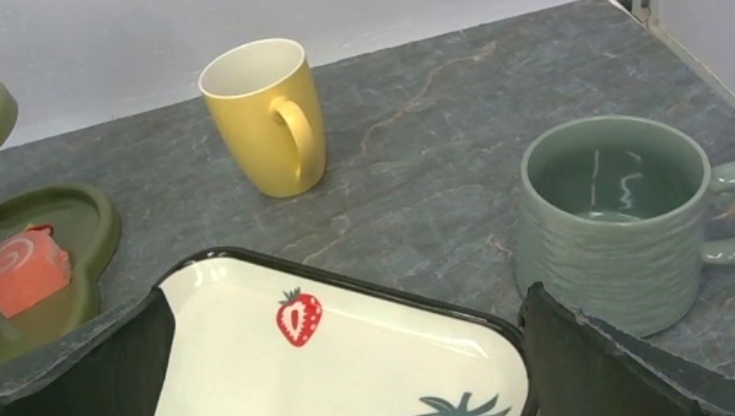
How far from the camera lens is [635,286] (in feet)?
1.027

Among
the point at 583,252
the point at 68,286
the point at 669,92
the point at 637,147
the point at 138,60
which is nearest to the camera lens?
the point at 583,252

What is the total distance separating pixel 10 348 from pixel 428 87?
1.301ft

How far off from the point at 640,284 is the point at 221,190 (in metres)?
0.337

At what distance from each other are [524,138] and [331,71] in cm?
22.8

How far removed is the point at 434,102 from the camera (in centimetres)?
55.4

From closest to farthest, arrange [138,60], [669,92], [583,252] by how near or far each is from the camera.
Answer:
[583,252]
[669,92]
[138,60]

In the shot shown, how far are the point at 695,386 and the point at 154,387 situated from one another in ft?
0.342

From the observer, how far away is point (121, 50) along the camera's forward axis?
2.117 ft

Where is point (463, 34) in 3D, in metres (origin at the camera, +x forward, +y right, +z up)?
(0.634, 0.095, 0.173)

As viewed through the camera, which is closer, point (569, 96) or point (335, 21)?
point (569, 96)

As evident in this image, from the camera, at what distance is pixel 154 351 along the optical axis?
133 mm

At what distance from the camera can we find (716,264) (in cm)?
35.0

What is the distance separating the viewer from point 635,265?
30.4 centimetres

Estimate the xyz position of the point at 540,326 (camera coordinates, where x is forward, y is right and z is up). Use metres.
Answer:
(0.138, 0.038, -0.026)

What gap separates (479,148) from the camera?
0.492m

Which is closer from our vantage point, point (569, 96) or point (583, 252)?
point (583, 252)

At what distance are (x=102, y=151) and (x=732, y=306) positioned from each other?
0.547 metres

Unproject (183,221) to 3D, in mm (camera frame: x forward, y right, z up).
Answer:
(503, -149, -11)

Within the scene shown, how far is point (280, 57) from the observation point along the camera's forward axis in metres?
0.472

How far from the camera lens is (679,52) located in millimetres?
628

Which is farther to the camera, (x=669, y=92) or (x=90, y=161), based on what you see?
(x=90, y=161)

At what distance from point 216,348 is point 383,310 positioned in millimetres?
109
